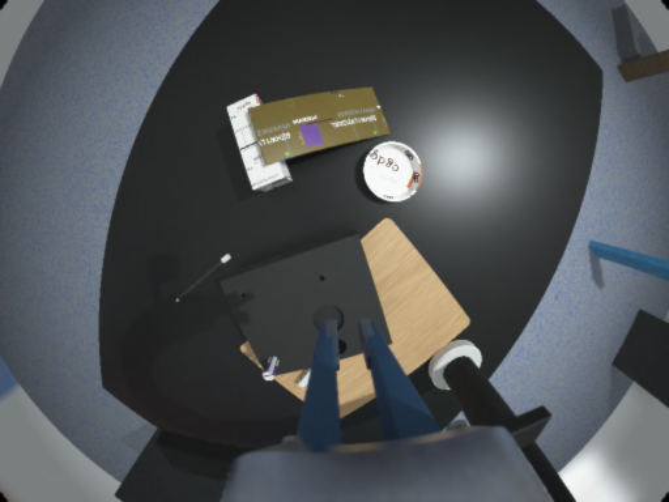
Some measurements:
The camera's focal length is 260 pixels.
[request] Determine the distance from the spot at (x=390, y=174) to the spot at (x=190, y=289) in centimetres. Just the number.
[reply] 31.7
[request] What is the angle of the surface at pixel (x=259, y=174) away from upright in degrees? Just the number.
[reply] 90
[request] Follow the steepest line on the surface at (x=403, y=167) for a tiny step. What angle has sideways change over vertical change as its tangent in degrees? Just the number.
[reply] 90
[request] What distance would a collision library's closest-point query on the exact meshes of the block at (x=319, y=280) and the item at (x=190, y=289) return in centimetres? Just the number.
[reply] 1.6
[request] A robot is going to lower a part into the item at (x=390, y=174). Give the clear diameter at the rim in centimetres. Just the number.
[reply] 6.8
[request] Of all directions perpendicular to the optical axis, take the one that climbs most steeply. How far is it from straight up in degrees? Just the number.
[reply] 79
